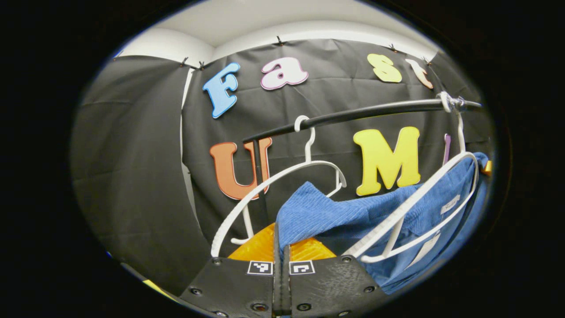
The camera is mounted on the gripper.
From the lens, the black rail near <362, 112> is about 15.5 cm away.
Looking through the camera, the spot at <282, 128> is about 26.5 cm away.
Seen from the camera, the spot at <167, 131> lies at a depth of 49.2 cm.
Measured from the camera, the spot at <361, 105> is 50.3 cm away.
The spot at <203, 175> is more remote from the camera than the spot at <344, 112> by 40.9 cm.
